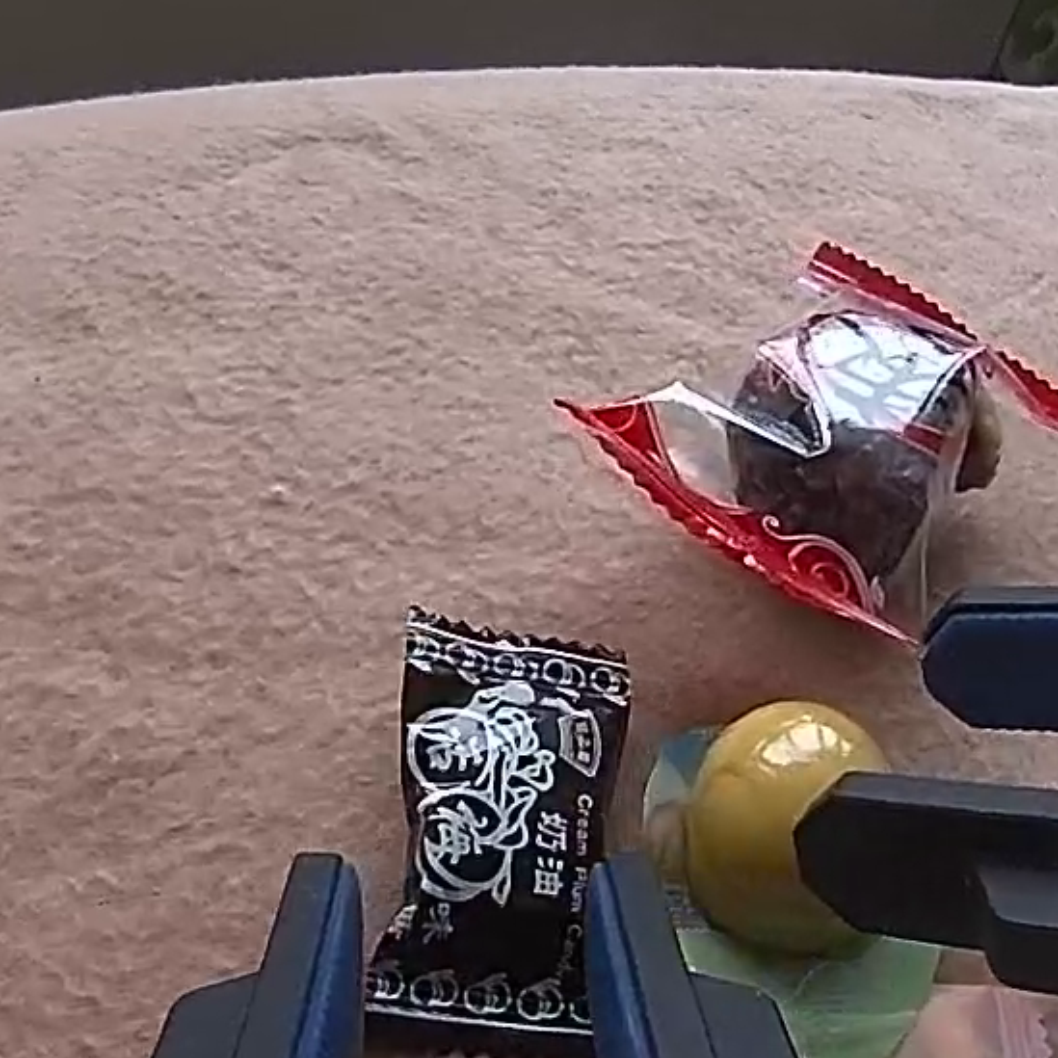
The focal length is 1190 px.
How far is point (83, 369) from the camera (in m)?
0.173
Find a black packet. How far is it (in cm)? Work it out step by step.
Position in the image: (511, 727)
Endpoints: (474, 1049), (521, 637)
Apparent size = √((521 − 474)² + (1049 − 637)²) = 415 px
Real size ≈ 4.8 cm
Distance = focal length × real size ÷ apparent size = 1190 × 4.8 ÷ 415 = 13.8 cm
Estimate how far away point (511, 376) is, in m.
0.185
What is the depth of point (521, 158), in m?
0.225
